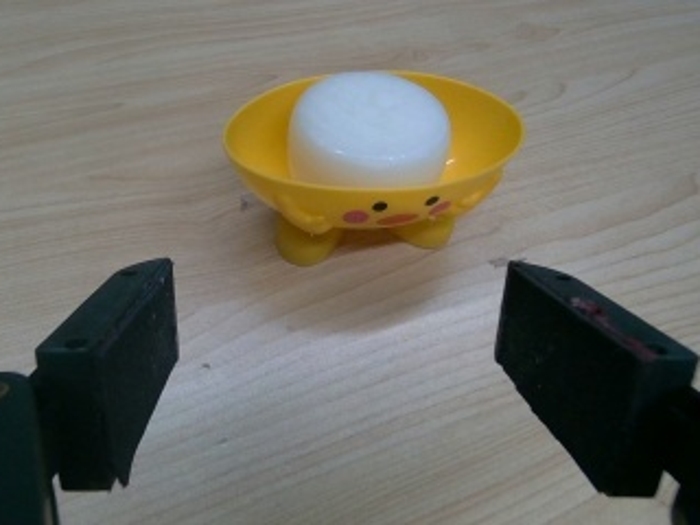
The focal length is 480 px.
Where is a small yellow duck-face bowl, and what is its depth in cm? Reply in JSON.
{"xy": [320, 211], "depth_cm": 18.3}
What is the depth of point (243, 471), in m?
0.168
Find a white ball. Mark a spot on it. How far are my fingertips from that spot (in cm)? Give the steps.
Where the fingertips would meet: at (331, 294), depth ≈ 11.4 cm
White ball: at (370, 134), depth ≈ 18.1 cm
Ahead = object depth - fingertip depth = 18.1 - 11.4 = 6.7 cm
Right of the fingertips ≈ 2.1 cm
Down from the fingertips ≈ -5.6 cm
Distance = √(ahead² + right² + down²) = √(6.7² + 2.1² + (-5.6)²) = 9.0 cm
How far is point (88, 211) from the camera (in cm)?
23.4
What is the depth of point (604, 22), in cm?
37.4
